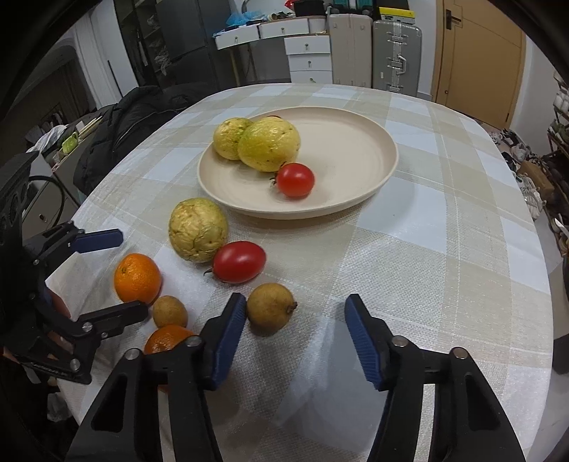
The distance from the camera to pixel (468, 207) is 16.3 centimetres.
When pixel (431, 274) and pixel (232, 121) are compared by camera distance, the farther is pixel (232, 121).
The direct distance between pixel (244, 157) and pixel (230, 325) works out to 14.8 centimetres.
The straight-line distance between pixel (232, 121) and pixel (468, 207) is 25.7 centimetres.
